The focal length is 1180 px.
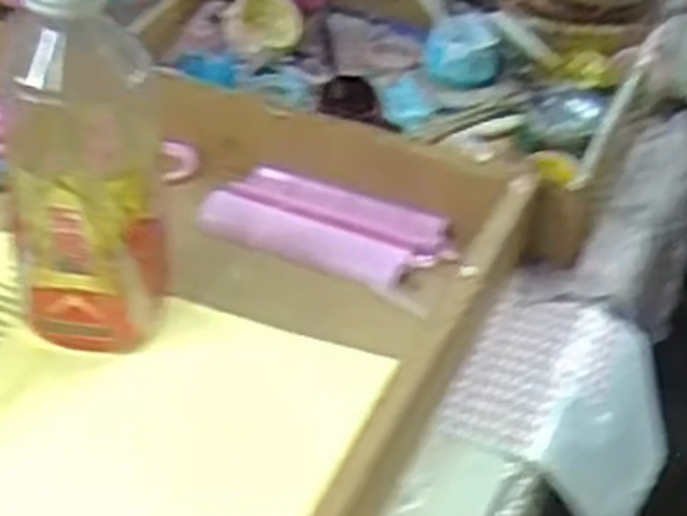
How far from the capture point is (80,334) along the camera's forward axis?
1.789 ft

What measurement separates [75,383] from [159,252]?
0.073 metres

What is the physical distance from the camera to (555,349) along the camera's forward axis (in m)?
0.583

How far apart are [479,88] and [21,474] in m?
0.380

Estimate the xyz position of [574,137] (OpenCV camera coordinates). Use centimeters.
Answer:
(13.4, -7.0, 68.8)

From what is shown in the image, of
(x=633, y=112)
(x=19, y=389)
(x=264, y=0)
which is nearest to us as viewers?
(x=19, y=389)

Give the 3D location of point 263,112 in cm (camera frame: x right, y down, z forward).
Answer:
(-4.4, -8.0, 65.1)

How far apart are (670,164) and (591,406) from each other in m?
0.205

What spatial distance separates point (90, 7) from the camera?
0.467m

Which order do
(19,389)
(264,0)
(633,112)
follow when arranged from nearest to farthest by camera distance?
1. (19,389)
2. (633,112)
3. (264,0)

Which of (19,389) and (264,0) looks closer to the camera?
(19,389)

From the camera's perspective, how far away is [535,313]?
0.606m

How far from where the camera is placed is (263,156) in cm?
66.7

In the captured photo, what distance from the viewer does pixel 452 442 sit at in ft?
1.749

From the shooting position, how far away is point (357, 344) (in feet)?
1.855

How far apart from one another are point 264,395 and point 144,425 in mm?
57

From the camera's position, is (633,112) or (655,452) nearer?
(655,452)

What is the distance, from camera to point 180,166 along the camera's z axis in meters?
0.676

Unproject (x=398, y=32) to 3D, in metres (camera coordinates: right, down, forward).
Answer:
(0.038, -0.154, 0.807)

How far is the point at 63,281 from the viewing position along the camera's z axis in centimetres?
52.8

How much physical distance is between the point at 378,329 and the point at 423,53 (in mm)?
283

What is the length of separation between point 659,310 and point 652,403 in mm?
209

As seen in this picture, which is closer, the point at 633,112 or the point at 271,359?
the point at 271,359
